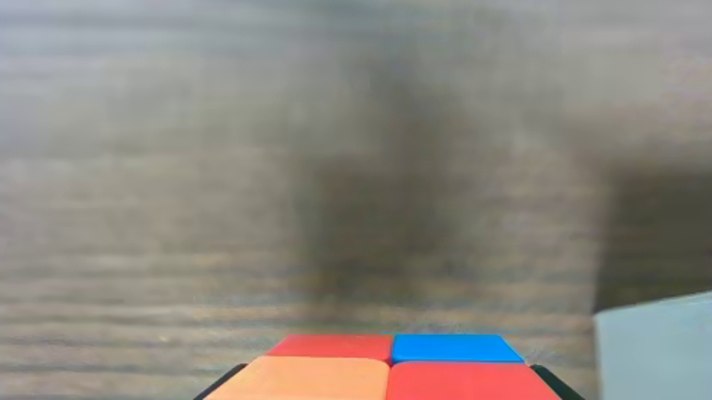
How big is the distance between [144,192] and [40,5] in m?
0.12

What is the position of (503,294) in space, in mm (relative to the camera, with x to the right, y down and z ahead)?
(61, 39, 190)

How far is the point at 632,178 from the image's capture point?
7.88 inches

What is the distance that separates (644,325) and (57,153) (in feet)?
0.85

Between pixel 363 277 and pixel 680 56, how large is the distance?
0.18m

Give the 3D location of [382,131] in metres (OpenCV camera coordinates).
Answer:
(0.012, -0.031, 0.217)

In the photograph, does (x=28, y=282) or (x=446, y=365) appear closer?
(x=446, y=365)

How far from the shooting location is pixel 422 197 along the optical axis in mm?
206

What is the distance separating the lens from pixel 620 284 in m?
0.19

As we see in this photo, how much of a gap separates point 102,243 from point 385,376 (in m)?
0.18

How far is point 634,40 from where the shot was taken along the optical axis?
0.723ft

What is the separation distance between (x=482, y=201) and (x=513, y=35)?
0.09 meters

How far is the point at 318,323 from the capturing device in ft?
0.63

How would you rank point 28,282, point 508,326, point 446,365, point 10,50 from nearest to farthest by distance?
point 446,365 < point 508,326 < point 28,282 < point 10,50

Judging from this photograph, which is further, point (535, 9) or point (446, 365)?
point (535, 9)

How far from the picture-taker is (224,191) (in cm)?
21.5

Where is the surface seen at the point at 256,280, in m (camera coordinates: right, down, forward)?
(-0.041, 0.034, 0.201)

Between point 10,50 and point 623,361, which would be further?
point 10,50

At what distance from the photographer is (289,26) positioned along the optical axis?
0.783ft

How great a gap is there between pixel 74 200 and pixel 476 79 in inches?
7.56

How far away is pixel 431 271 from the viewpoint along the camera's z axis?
0.642 feet

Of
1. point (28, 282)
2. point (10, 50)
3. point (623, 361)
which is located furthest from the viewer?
point (10, 50)

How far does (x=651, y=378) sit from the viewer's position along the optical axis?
0.15 meters
